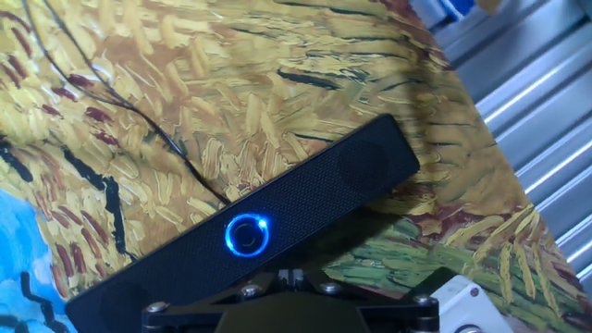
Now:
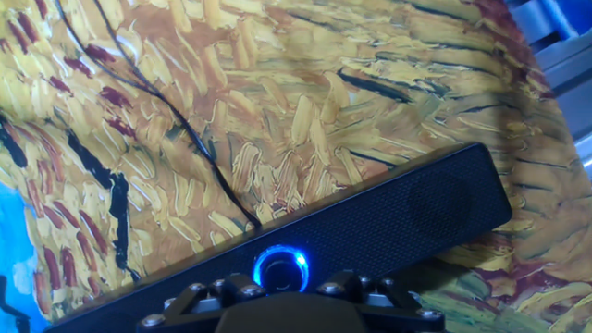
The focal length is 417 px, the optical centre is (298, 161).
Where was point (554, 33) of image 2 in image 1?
[448, 16]
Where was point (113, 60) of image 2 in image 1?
[92, 85]
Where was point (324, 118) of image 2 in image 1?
[270, 110]
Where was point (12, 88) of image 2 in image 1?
[12, 118]
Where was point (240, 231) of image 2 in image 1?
[214, 210]
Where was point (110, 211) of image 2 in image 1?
[106, 208]
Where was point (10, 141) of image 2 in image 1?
[16, 162]
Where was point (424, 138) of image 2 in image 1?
[352, 116]
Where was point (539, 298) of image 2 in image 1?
[462, 232]
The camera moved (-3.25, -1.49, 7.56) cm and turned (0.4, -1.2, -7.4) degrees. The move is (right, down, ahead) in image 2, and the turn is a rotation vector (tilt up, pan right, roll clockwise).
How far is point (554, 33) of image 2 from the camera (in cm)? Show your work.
In image 1: (448, 16)
Lens distortion: small
Corrected for the turn = (448, 16) rotated by (-0.4, 1.2, 7.4) degrees = (475, 39)
Parallax in x = 475 - 554 = -79 px
Pixels from centre = 475 - 298 = 177 px
Depth = (focal length × move right - pixels from centre × move ahead) / parallax = (417 × (-3.25) - 177 × 7.56) / (-79) = (-1355.25 - 1338.12) / (-79) = -2693.37 / (-79) = 34.1 cm
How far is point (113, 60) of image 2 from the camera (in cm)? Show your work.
In image 1: (92, 85)
Lens distortion: small
Corrected for the turn = (92, 85) rotated by (-0.4, 1.2, 7.4) degrees = (114, 64)
Parallax in y = 64 - 60 = 4 px, too small to triangulate
Estimated depth ≈ 32.8 cm
